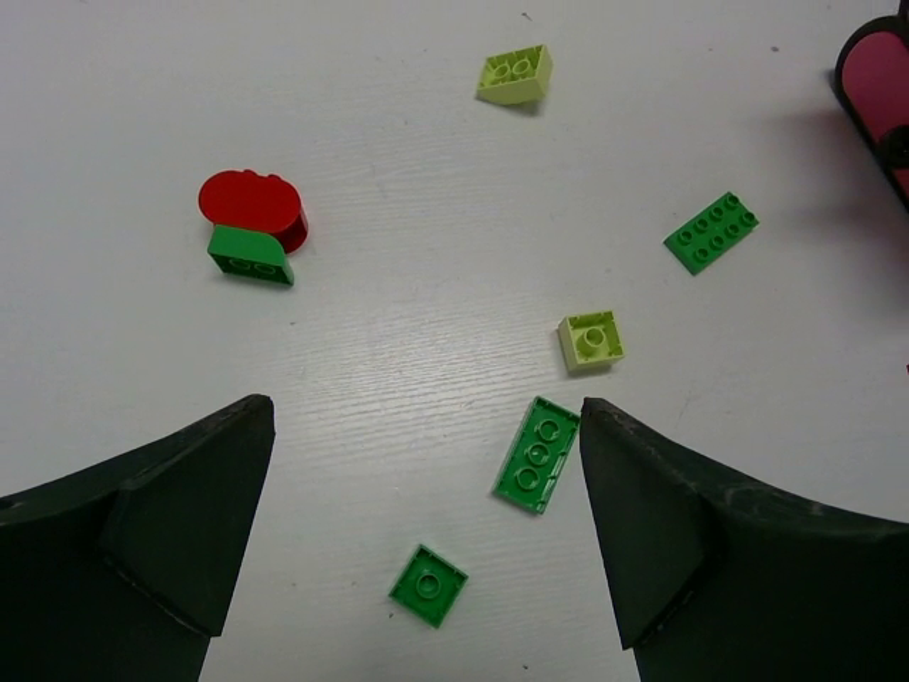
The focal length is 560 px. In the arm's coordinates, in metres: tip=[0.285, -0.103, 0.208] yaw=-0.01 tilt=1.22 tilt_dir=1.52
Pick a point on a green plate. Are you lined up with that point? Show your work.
Green plate: at (536, 452)
Going straight down, the gripper lands at: (402, 481)
Error right in the image ≈ 0.080 m
Error up in the image ≈ 0.017 m
Image right, in the arm's axes = (cos(yaw), sin(yaw)) = (cos(-0.01), sin(-0.01)) = (1.000, -0.010)
Image up, in the arm's axes = (-sin(yaw), cos(yaw)) = (0.010, 1.000)
Move = error right × image right + error up × image up = 0.080 × (1.000, -0.010) + 0.017 × (0.010, 1.000) = (0.080, 0.016) m
Goal = tip + move = (0.285, -0.103) + (0.080, 0.016) = (0.365, -0.087) m
Distance to move = √(0.080² + 0.016²) = 0.082 m
Lined up (within 0.02 m)? 0.082 ≥ 0.02, so no
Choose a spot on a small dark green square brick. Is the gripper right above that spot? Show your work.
Small dark green square brick: at (428, 584)
Going straight down, the gripper lands at: (402, 481)
Error right in the image ≈ 0.015 m
Error up in the image ≈ -0.057 m
Image right, in the arm's axes = (cos(yaw), sin(yaw)) = (cos(-0.01), sin(-0.01)) = (1.000, -0.010)
Image up, in the arm's axes = (-sin(yaw), cos(yaw)) = (0.010, 1.000)
Move = error right × image right + error up × image up = 0.015 × (1.000, -0.010) + (-0.057) × (0.010, 1.000) = (0.014, -0.057) m
Goal = tip + move = (0.285, -0.103) + (0.014, -0.057) = (0.299, -0.160) m
Distance to move = √(0.014² + (-0.057)²) = 0.059 m
Lined up (within 0.02 m)? 0.059 ≥ 0.02, so no
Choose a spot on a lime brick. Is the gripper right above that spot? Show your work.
Lime brick: at (590, 341)
Going straight down, the gripper lands at: (402, 481)
Error right in the image ≈ 0.117 m
Error up in the image ≈ 0.087 m
Image right, in the arm's axes = (cos(yaw), sin(yaw)) = (cos(-0.01), sin(-0.01)) = (1.000, -0.010)
Image up, in the arm's axes = (-sin(yaw), cos(yaw)) = (0.010, 1.000)
Move = error right × image right + error up × image up = 0.117 × (1.000, -0.010) + 0.087 × (0.010, 1.000) = (0.118, 0.086) m
Goal = tip + move = (0.285, -0.103) + (0.118, 0.086) = (0.403, -0.017) m
Distance to move = √(0.118² + 0.086²) = 0.146 m
Lined up (within 0.02 m)? 0.146 ≥ 0.02, so no
